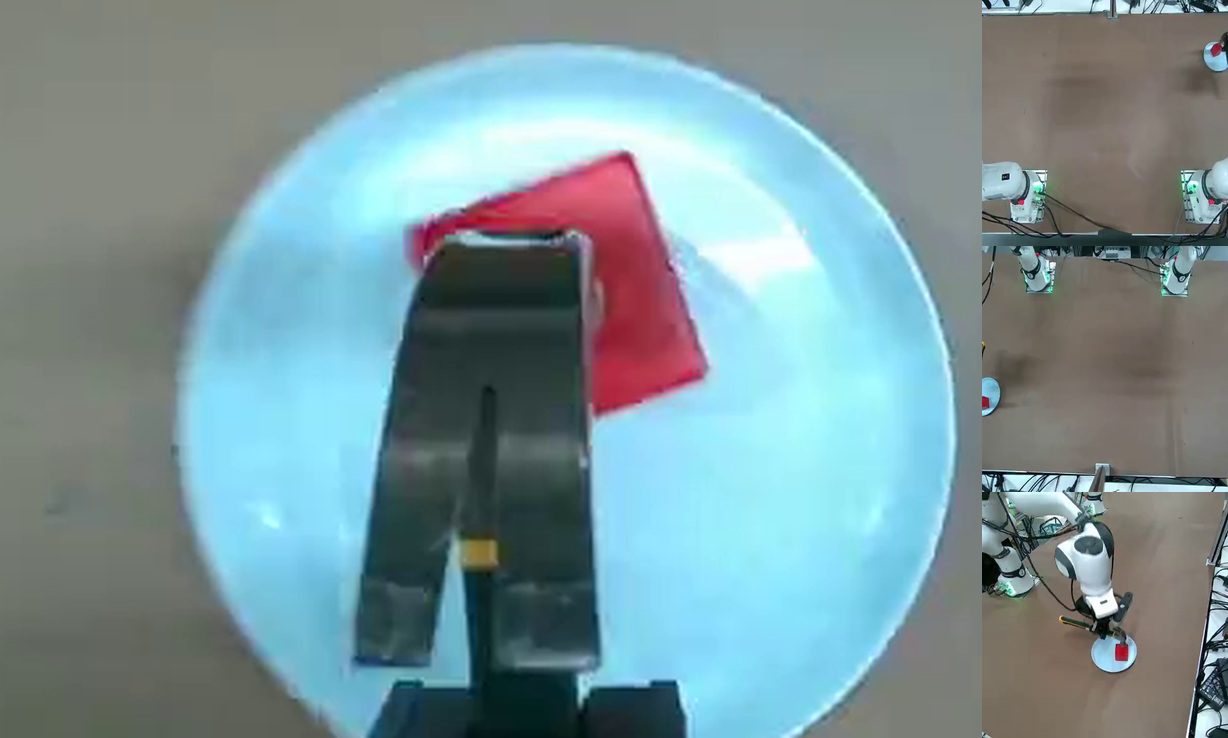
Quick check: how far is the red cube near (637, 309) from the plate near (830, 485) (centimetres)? 8.0
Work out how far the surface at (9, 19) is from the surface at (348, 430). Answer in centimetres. 13.2
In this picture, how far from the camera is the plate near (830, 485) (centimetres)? 25.1
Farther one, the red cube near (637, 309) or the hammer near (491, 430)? red cube
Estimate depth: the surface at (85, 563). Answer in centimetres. 28.2
